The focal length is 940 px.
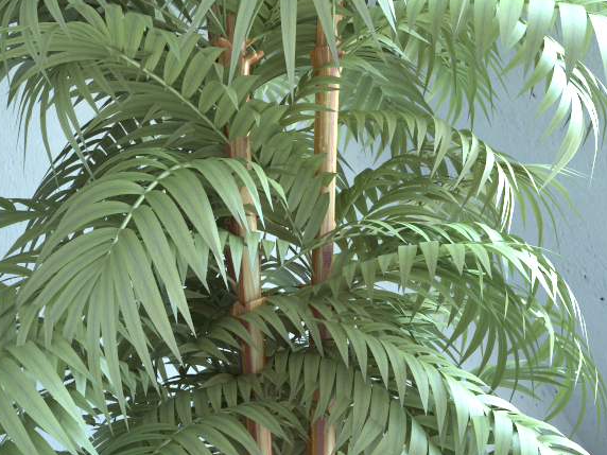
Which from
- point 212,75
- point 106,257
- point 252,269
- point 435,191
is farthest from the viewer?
point 435,191

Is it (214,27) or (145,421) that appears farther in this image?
(214,27)

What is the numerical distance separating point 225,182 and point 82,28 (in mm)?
165

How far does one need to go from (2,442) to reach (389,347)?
342mm

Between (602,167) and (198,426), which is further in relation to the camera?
(602,167)

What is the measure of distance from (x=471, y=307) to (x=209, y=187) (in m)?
0.33

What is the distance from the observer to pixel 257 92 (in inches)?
56.2

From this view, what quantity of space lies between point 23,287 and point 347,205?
45cm

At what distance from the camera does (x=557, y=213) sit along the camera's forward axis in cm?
213

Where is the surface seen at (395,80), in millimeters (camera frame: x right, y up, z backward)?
(117, 189, -1202)

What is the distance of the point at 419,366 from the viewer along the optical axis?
84 centimetres

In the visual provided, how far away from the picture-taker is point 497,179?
3.55ft

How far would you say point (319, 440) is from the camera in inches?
38.4

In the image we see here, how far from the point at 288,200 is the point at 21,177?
1110 mm

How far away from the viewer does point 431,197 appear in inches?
44.1

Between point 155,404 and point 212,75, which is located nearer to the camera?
point 212,75

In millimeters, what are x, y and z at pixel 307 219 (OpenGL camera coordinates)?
(4, 9, -966)

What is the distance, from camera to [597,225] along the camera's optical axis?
2.06 metres

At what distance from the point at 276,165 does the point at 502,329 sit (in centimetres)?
30

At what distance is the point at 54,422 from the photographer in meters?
0.64

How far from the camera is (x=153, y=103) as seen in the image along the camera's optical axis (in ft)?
2.89

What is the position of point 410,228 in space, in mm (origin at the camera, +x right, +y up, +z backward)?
(110, -1, -973)

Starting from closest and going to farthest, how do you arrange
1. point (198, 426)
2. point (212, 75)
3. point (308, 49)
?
point (198, 426) < point (212, 75) < point (308, 49)
